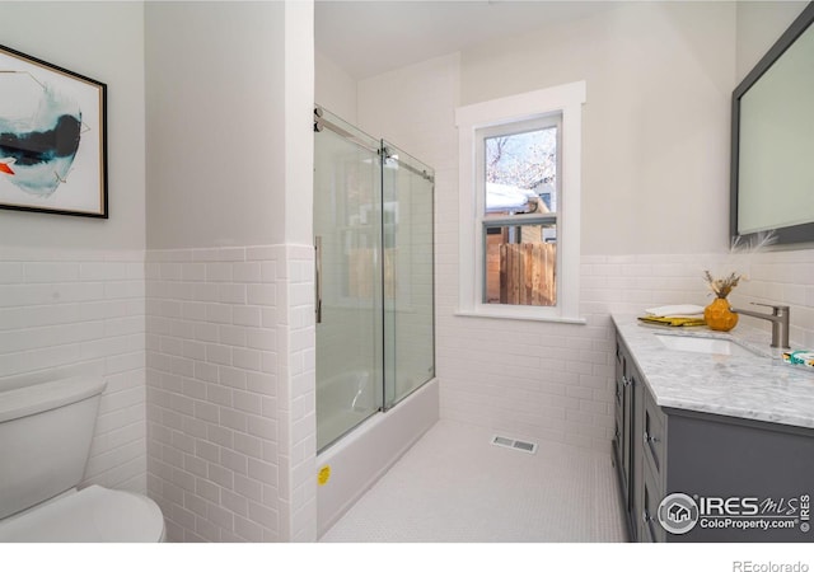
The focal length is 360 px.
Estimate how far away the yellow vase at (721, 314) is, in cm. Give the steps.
Endpoints: (703, 316), (738, 316)
Actual size ~ 16.5 cm
Apparent size = 738 - 703 = 35 px
Depth = focal length * actual size / apparent size = 360 * 16.5 / 35 = 169.7 cm
